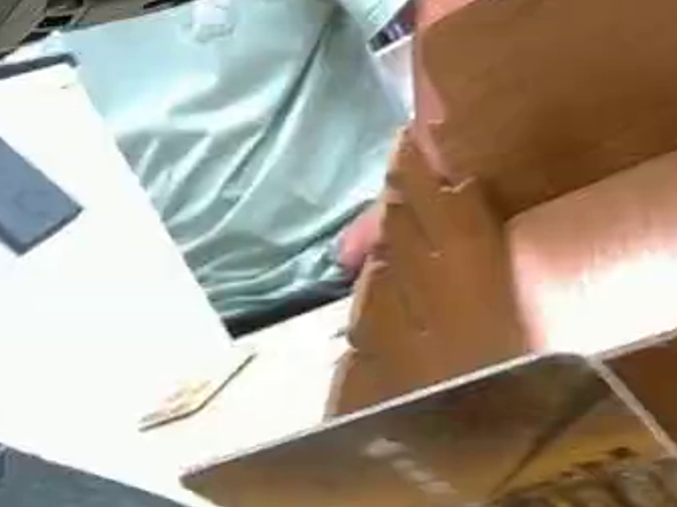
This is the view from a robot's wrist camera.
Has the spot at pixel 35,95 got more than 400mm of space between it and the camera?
yes
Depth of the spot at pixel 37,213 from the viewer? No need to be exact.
561mm
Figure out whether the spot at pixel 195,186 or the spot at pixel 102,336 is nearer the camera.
the spot at pixel 102,336
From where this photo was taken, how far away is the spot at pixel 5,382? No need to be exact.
582mm
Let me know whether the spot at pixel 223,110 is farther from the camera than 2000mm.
no
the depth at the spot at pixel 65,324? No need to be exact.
625mm
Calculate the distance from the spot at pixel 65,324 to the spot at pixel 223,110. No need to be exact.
414mm
